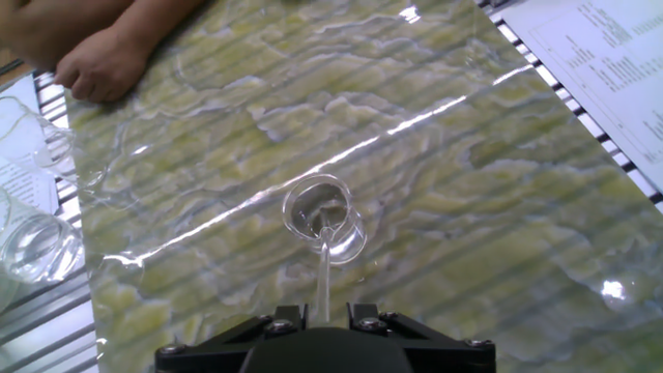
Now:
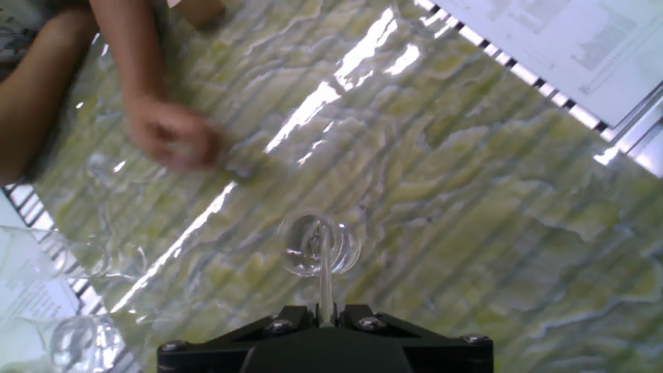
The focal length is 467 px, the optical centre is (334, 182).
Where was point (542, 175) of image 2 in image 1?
[580, 227]
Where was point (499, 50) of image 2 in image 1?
[571, 96]
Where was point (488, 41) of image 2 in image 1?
[562, 85]
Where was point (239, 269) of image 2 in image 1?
[233, 225]
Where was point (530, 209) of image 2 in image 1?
[559, 257]
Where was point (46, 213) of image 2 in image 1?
[65, 117]
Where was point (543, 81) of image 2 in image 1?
[608, 137]
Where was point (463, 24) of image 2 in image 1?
[541, 63]
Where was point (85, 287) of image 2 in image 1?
[71, 196]
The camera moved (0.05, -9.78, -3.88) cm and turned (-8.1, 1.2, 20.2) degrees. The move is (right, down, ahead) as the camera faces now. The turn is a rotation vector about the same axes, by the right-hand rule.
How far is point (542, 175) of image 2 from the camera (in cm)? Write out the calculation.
In image 1: (580, 227)
Lens distortion: small
Without the rotation = (580, 227) rotated by (8.1, -1.2, -20.2) degrees = (559, 76)
Shift in y = 76 - 175 = -99 px
Pixels from centre = 76 - 182 = -106 px
Depth = (focal length * move down - pixels from centre * move ahead) / shift = (467 * (-9.78) - (-106) * (-3.88)) / (-99) = (-4567.26 - 411.28) / (-99) = -4978.54 / (-99) = 50.3 cm
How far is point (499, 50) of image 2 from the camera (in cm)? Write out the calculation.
In image 1: (571, 96)
Lens distortion: small
Without the rotation = (571, 96) rotated by (8.1, -1.2, -20.2) degrees = (513, -51)
Shift in y = -51 - 50 = -101 px
Pixels from centre = -51 - 182 = -233 px
Depth = (focal length * move down - pixels from centre * move ahead) / shift = (467 * (-9.78) - (-233) * (-3.88)) / (-101) = (-4567.26 - 904.04) / (-101) = -5471.3 / (-101) = 54.2 cm
